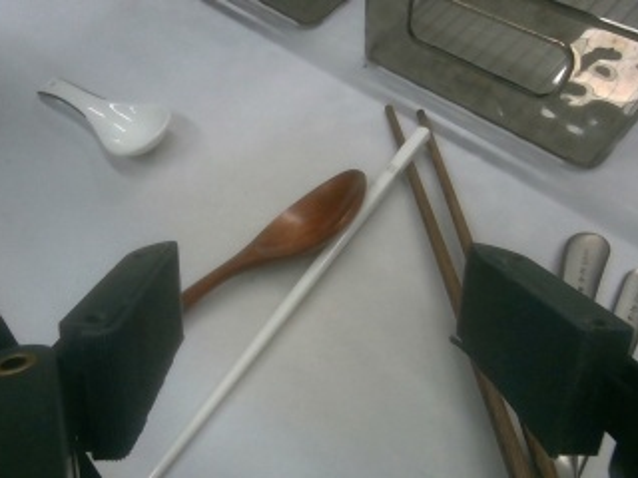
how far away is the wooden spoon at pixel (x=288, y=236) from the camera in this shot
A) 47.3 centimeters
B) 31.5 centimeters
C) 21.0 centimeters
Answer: C
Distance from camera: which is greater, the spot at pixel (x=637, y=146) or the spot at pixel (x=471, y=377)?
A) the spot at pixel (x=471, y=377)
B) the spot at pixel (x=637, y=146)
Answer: B
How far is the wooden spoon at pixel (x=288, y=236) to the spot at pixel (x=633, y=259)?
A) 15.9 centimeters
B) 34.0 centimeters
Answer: A
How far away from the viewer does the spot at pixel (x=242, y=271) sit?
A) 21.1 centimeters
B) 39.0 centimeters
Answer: A
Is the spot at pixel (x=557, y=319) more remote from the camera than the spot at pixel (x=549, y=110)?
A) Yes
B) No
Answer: B
